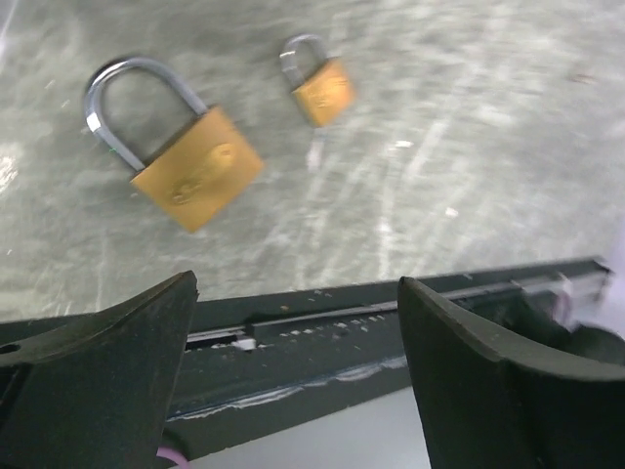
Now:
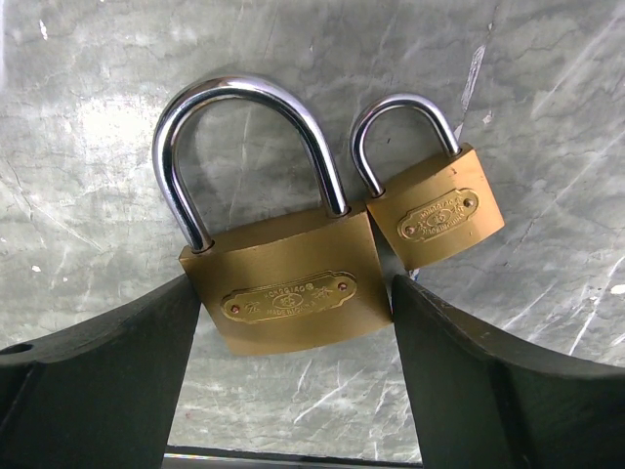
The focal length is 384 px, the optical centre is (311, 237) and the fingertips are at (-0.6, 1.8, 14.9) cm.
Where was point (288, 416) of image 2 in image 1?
[247, 257]
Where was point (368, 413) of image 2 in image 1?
[296, 246]
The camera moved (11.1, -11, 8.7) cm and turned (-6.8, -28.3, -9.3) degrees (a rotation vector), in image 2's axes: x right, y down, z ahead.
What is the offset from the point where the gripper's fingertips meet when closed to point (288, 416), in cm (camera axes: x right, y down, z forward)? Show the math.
Same point in image 1: (247, 257)
Lens distortion: small
With the camera's turn undone = (247, 257) rotated by (6.8, 28.3, 9.3) degrees = (443, 216)
Shift in y = 216 - 416 = -200 px
Pixels from centre = 216 - 237 = -21 px
Depth = (focal length × move down - pixels from centre × move ahead) / shift = (384 × (-11) - (-21) × 8.7) / (-200) = (-4224 - (-182.7)) / (-200) = -4041.3 / (-200) = 20.2 cm
Right of the camera = (x - centre x) × depth / focal length = (288 - 311) × 20.2 / 384 = -1.2 cm
Down from the camera = (y - centre y) × depth / focal length = (416 - 237) × 20.2 / 384 = 9.4 cm
From the fingertips = (right, down, depth) - fingertips = (-1.2, 9.4, 20.2) - (-0.6, 1.8, 14.9) = (-0.6, 7.6, 5.3) cm
Between the fingers? no
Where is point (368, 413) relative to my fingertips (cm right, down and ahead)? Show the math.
Same point in image 1: (296, 246)
Lens distortion: small
With the camera's turn undone = (296, 246) rotated by (6.8, 28.3, 9.3) degrees = (501, 212)
Shift in y = 212 - 413 = -201 px
Pixels from centre = 212 - 237 = -25 px
Depth = (focal length × move down - pixels from centre × move ahead) / shift = (384 × (-11) - (-25) × 8.7) / (-201) = (-4224 - (-217.5)) / (-201) = -4006.5 / (-201) = 19.9 cm
Right of the camera = (x - centre x) × depth / focal length = (368 - 311) × 19.9 / 384 = 3.0 cm
Down from the camera = (y - centre y) × depth / focal length = (413 - 237) × 19.9 / 384 = 9.1 cm
From the fingertips = (right, down, depth) - fingertips = (3.0, 9.1, 19.9) - (-0.6, 1.8, 14.9) = (3.6, 7.3, 5.0) cm
Between the fingers? no
